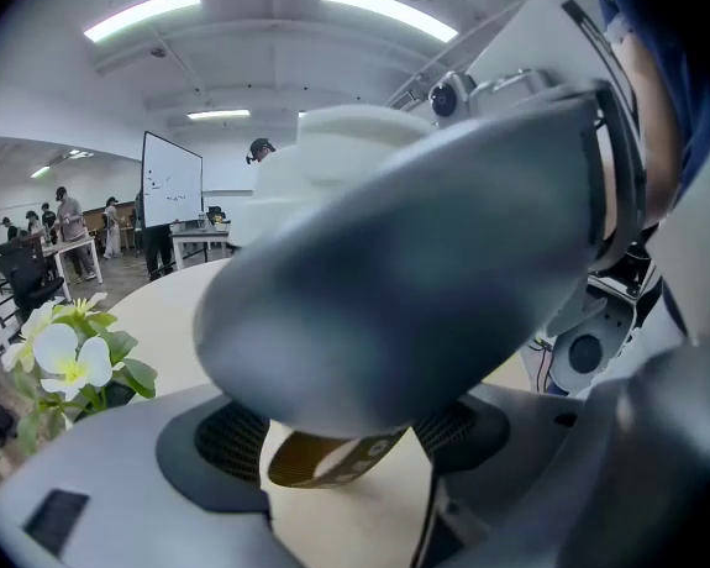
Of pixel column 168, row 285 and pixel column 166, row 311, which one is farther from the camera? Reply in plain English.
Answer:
Farther: pixel column 168, row 285
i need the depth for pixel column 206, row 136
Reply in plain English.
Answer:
2.8 m, roughly.
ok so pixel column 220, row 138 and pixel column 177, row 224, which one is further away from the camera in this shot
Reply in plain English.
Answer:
I think pixel column 220, row 138.
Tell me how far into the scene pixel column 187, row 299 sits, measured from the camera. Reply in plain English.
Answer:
Roughly 0.3 m from the viewpoint.
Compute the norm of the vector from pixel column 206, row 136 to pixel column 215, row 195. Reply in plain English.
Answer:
Estimated: 1.5 m.
